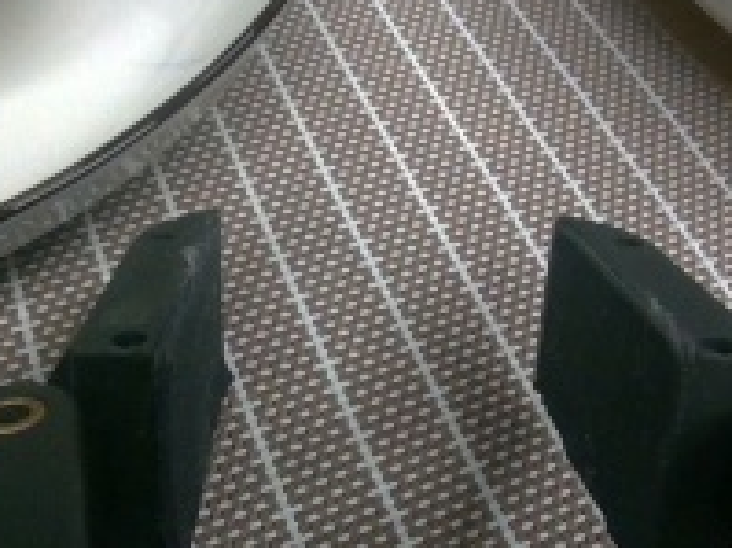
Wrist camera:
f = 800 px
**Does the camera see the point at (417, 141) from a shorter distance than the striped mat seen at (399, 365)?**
No.

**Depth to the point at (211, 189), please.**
Seen from the camera, the point at (211, 189) lies at a depth of 127 millimetres.

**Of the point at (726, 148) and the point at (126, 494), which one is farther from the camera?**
As for the point at (126, 494) and the point at (726, 148), the farther away is the point at (726, 148).

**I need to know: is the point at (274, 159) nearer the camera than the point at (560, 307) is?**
No.

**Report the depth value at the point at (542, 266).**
By my estimate, the point at (542, 266) is 127 millimetres from the camera.

